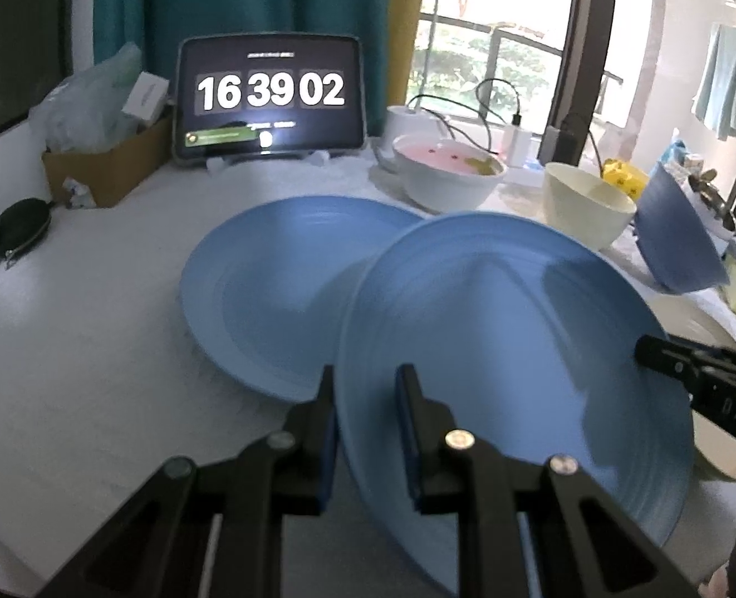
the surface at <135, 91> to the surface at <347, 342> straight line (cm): 36.1
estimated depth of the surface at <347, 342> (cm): 11.7
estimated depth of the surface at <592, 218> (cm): 28.7
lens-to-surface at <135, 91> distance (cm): 24.9
